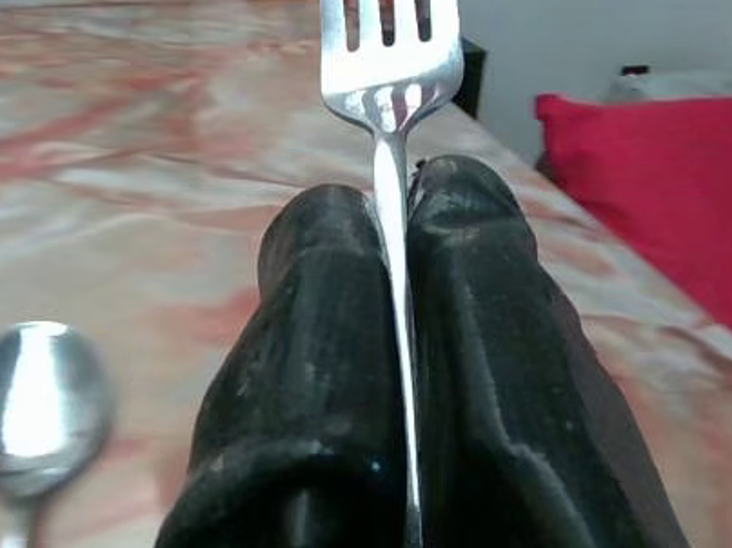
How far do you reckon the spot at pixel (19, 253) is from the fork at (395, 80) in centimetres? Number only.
24.5

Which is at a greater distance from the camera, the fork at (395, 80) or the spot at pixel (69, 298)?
spot at pixel (69, 298)

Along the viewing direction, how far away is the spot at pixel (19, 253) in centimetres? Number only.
30.5

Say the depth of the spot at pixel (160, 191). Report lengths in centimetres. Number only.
35.9

